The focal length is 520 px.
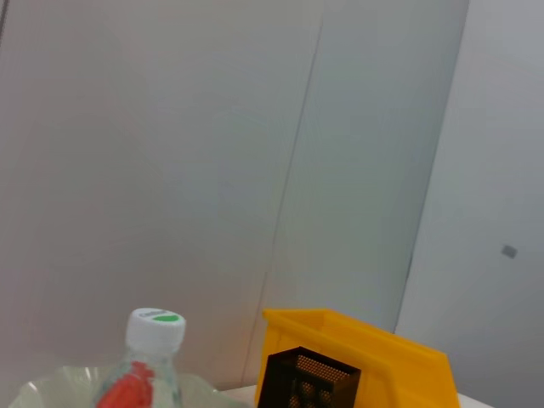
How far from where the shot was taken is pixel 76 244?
495 mm

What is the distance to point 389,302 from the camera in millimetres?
1020

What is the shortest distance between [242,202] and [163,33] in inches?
8.88

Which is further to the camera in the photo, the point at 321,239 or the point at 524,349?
the point at 524,349

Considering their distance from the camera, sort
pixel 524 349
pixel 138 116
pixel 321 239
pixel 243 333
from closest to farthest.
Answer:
pixel 138 116 → pixel 243 333 → pixel 321 239 → pixel 524 349

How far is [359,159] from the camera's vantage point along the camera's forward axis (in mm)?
851

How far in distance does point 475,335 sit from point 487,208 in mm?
258

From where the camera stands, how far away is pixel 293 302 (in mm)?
776

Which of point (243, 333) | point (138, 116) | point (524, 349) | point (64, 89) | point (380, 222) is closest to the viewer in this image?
point (64, 89)

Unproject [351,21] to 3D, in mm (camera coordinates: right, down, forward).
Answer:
(125, -272, 767)

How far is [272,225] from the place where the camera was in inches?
27.88

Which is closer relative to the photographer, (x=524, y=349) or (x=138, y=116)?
(x=138, y=116)

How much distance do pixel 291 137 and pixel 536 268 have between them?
2.139 feet

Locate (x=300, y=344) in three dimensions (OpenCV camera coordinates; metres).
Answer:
(0.040, 0.161, 0.604)

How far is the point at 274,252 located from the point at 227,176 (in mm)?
150

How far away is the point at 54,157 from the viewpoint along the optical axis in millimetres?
464

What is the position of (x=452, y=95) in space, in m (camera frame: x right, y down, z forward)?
(0.383, -0.227, 1.073)

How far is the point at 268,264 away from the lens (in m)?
0.715

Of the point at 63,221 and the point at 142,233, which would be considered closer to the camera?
the point at 63,221

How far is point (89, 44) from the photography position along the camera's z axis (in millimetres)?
470

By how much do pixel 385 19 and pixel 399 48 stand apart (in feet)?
0.217

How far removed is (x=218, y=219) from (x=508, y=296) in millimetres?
716

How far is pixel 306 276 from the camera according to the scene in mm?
789
